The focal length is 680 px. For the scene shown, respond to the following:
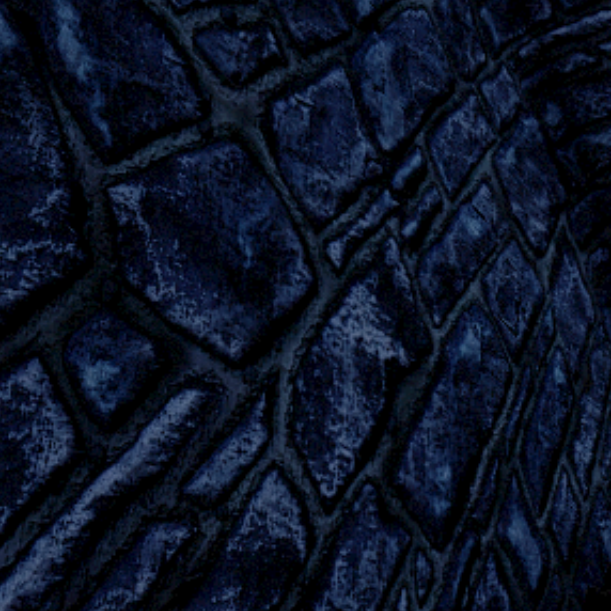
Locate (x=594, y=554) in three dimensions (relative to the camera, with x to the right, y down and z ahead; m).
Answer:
(1.71, 1.40, 4.63)

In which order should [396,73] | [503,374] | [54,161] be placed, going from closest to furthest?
[54,161] < [396,73] < [503,374]

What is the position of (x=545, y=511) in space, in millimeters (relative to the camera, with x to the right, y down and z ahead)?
(1290, 1054, 4150)

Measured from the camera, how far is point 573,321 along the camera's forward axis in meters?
4.96

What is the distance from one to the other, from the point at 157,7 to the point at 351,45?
122cm

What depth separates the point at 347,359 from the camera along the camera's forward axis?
2.83 m

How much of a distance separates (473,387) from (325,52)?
1.83m

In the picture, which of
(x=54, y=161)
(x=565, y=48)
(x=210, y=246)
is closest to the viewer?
(x=54, y=161)

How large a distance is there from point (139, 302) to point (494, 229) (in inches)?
105

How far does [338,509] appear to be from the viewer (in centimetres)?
270

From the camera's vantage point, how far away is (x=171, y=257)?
2145mm

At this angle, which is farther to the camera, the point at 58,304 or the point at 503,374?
the point at 503,374

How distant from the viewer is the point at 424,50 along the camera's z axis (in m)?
3.70

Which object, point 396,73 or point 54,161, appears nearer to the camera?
point 54,161

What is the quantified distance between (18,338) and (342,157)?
5.49 ft

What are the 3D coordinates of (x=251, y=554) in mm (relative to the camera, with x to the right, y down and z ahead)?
(-179, 735, 2337)

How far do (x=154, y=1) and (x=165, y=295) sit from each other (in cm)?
100

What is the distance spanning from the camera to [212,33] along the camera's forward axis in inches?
92.7

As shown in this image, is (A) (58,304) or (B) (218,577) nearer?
(A) (58,304)

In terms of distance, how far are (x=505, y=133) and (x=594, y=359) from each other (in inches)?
70.6

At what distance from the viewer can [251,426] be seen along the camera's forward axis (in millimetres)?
2374

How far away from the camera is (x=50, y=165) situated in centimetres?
182

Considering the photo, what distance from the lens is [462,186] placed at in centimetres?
386
